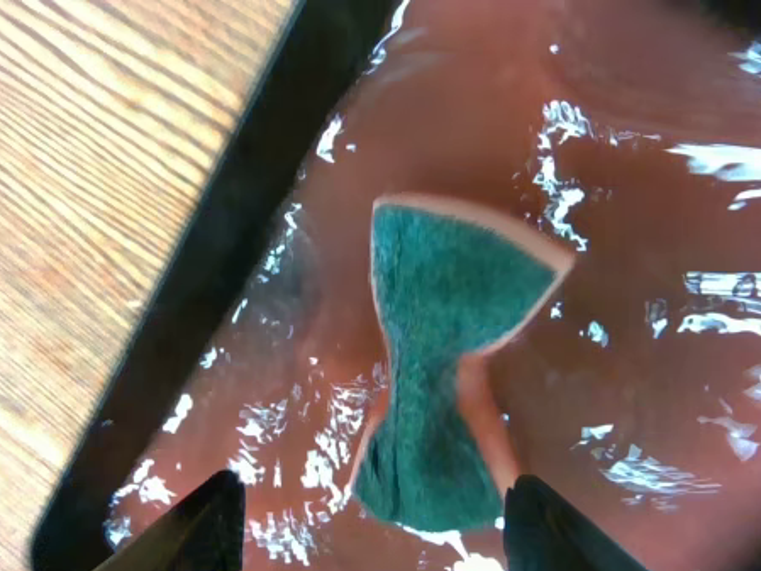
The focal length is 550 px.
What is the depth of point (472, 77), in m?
0.154
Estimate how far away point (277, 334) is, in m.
0.188
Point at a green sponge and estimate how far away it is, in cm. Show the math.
Location: (466, 268)
Endpoints: (393, 520), (479, 208)
Size in the image = sqrt((479 - 393)^2 + (520 - 208)^2) = 324 px
Real size: about 9.6 cm
Depth = focal length * real size / size in the image = 550 * 9.6 / 324 = 16.3 cm
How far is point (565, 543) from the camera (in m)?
0.069
